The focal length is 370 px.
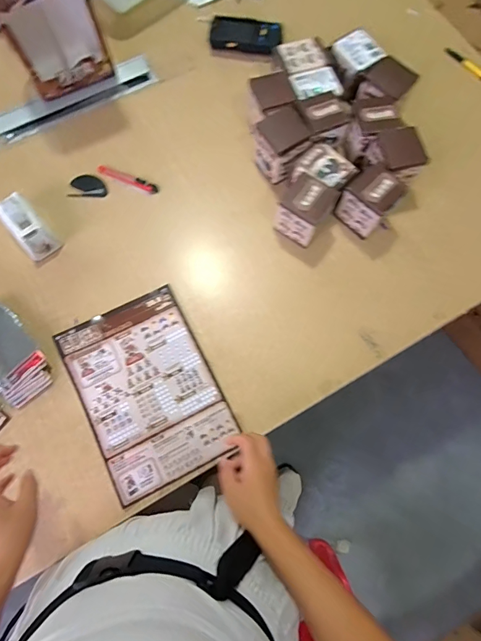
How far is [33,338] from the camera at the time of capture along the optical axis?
61.8 cm

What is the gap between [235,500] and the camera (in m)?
0.456

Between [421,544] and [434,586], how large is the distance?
0.383ft

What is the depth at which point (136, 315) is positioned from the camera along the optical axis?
2.083ft

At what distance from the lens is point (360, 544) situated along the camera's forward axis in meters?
1.212

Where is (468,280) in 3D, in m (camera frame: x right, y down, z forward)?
(0.391, -0.069, 0.632)

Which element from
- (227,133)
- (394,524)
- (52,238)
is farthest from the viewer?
(394,524)

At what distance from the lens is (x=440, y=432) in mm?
1273

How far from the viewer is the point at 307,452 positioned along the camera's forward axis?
1302 millimetres

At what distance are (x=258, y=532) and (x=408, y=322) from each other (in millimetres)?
413

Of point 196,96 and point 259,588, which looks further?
point 196,96

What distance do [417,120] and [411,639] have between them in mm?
1441

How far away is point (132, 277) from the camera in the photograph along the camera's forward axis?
658mm

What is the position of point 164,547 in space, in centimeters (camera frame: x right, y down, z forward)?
(-8.1, 24.2, 39.3)

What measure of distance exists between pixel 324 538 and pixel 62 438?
1.031 m

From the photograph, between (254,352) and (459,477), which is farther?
(459,477)

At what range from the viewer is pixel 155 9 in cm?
82.7

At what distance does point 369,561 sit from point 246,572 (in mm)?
1033

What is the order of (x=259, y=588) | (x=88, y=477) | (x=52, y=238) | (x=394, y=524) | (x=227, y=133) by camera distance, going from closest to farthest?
(x=259, y=588), (x=88, y=477), (x=52, y=238), (x=227, y=133), (x=394, y=524)

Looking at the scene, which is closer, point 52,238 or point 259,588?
point 259,588

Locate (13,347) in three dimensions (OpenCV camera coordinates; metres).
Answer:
(-0.374, 0.044, 0.609)

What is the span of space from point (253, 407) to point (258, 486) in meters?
0.152

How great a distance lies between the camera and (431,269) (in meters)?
0.645
